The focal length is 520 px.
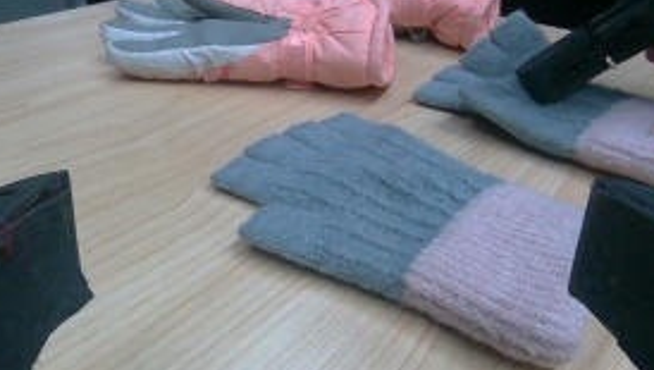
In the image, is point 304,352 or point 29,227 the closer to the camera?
point 29,227

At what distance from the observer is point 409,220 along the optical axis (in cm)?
20.0

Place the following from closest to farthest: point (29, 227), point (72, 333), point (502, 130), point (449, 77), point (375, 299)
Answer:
point (29, 227) < point (72, 333) < point (375, 299) < point (502, 130) < point (449, 77)

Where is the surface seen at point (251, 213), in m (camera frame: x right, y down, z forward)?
(-0.033, 0.012, 0.222)

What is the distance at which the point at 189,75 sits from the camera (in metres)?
0.329

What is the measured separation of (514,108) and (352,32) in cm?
10.0

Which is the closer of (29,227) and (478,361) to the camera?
(29,227)

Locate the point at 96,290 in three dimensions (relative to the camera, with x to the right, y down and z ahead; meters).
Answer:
(-0.082, 0.037, 0.178)

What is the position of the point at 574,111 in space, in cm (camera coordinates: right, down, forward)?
(13.1, -4.0, 28.9)

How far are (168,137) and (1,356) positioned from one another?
217 mm

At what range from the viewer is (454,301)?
0.549 feet

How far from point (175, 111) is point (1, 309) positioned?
246 mm

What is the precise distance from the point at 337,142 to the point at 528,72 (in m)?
0.114

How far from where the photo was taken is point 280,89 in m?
0.335

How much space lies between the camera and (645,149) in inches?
10.10

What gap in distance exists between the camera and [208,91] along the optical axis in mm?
326

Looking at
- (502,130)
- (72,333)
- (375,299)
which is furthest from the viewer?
(502,130)

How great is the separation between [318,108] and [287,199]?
0.109 m

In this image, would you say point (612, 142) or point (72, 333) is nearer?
point (72, 333)

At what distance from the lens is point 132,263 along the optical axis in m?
0.191

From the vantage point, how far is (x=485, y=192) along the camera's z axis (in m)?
0.214

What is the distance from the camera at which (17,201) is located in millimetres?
76

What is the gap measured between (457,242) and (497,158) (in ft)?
0.330
